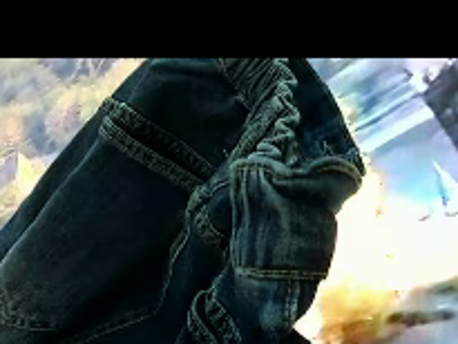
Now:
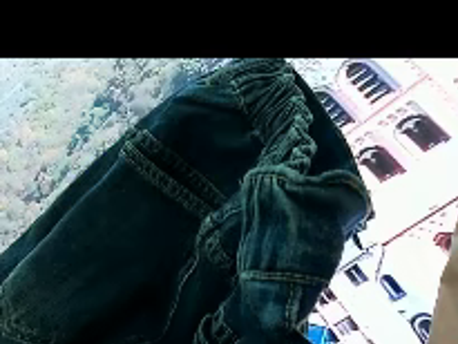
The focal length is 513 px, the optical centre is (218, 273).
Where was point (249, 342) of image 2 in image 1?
on the gripper
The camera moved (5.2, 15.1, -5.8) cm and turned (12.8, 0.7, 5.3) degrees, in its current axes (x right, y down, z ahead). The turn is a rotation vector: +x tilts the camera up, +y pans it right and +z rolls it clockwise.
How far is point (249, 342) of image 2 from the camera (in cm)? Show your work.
Match in image 1: it moves with the camera, so can't triangulate
Depth ≈ 14.4 cm
